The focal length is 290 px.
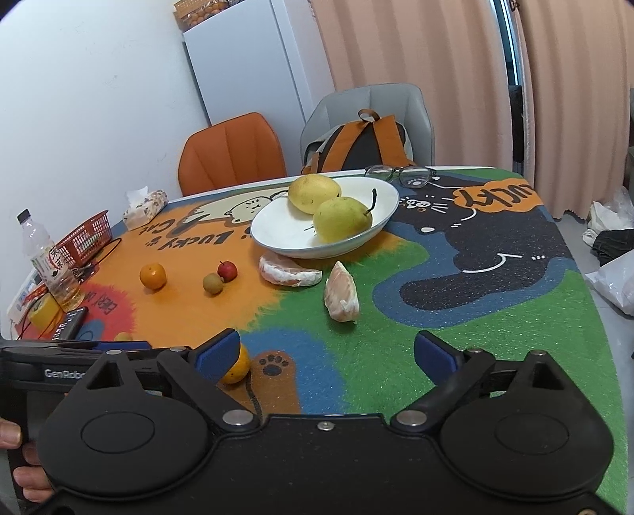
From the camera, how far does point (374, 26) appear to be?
3.801 feet

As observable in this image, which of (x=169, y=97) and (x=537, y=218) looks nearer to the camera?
(x=537, y=218)

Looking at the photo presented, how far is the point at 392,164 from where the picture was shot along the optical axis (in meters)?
0.752

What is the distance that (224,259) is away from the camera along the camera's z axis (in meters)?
0.426

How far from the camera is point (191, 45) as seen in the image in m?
1.013

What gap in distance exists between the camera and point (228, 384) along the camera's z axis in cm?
23.8

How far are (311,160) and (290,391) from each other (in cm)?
81.1

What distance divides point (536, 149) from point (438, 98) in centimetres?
61.6

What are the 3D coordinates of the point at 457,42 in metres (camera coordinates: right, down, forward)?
(0.666, -1.106, 1.079)

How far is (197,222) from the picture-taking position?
0.590 m

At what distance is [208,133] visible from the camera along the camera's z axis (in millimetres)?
1179

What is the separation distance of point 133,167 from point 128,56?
0.506m

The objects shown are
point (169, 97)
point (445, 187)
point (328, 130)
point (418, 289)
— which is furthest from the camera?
point (169, 97)

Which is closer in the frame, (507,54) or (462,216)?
(462,216)

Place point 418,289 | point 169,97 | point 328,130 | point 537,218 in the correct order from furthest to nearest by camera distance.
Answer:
1. point 169,97
2. point 328,130
3. point 537,218
4. point 418,289

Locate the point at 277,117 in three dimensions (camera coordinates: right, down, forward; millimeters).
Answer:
(-207, -624, 1172)

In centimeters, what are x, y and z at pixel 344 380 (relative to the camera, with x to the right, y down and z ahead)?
(1.5, 9.5, 22.1)

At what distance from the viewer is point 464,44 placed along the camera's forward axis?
1071mm

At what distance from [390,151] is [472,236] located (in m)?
0.511

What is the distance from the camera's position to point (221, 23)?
933mm

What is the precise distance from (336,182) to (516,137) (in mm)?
1485

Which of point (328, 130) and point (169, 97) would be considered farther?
point (169, 97)

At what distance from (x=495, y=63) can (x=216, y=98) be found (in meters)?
1.407
